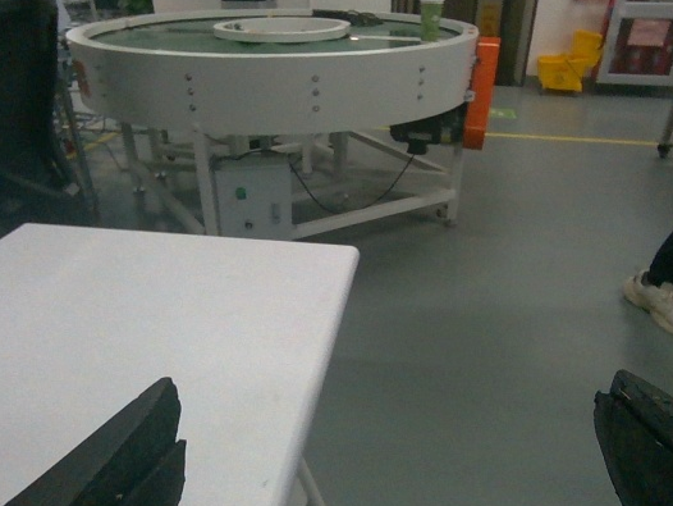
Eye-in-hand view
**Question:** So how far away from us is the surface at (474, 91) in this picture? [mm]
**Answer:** About 2057mm

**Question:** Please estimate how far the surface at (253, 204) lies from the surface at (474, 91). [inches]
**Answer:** About 38.8in

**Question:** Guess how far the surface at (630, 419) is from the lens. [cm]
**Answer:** About 9.0cm

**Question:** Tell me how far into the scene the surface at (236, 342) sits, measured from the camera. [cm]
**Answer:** About 51.7cm

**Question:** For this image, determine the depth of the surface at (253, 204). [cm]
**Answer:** About 181.4cm

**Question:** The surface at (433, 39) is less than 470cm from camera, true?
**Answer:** Yes

